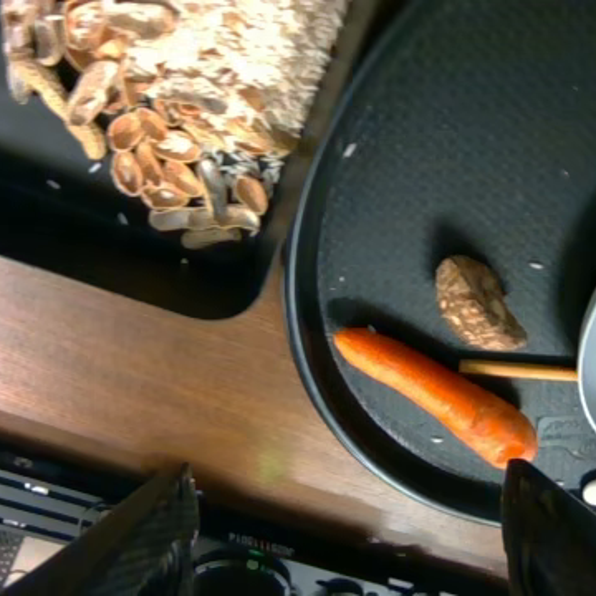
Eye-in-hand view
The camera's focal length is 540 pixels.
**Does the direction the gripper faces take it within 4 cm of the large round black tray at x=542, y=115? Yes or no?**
no

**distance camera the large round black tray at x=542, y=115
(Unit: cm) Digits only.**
23

